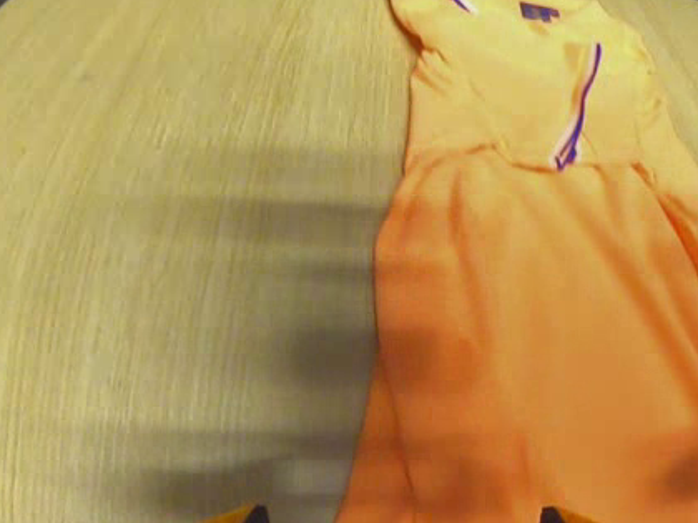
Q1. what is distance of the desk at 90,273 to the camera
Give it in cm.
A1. 29

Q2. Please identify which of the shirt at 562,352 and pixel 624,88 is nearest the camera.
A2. shirt at 562,352

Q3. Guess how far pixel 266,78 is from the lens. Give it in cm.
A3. 37

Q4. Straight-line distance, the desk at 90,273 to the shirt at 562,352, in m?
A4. 0.28

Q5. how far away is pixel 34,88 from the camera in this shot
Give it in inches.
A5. 14

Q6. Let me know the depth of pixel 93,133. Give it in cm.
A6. 34

